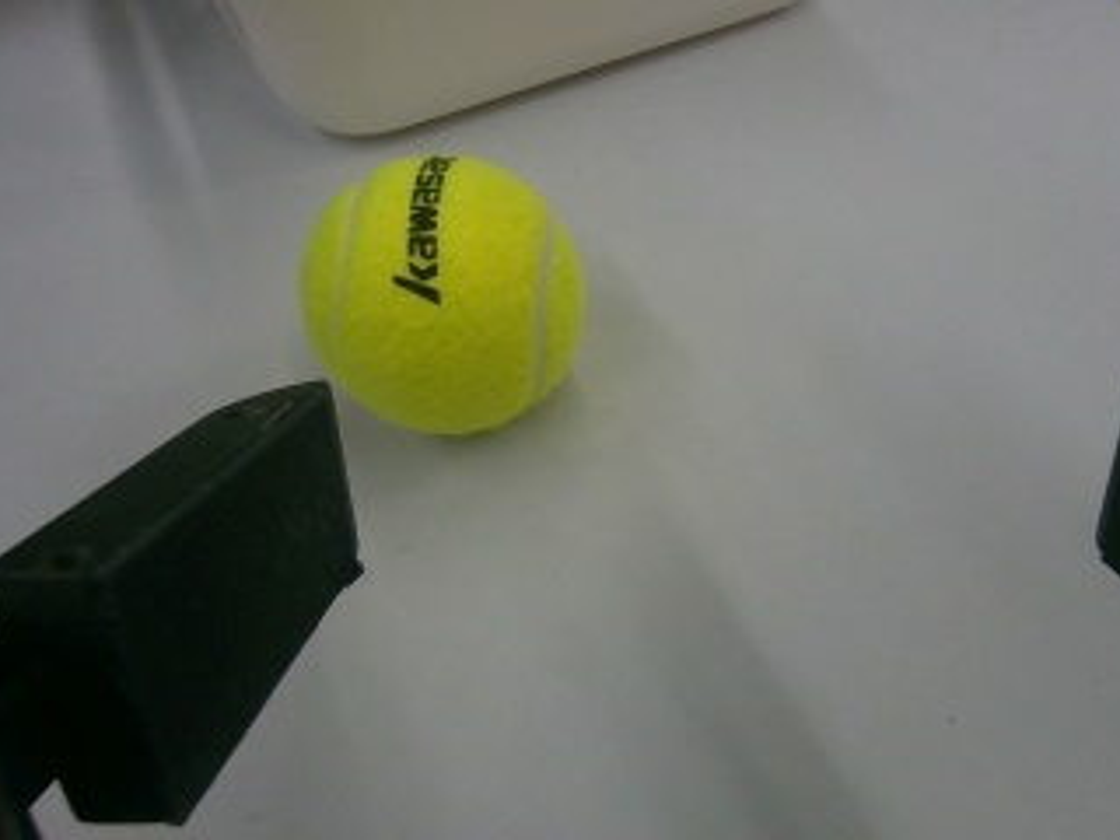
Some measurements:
- the ball aperture needed: 6 centimeters
- depth of the ball: 16 centimeters
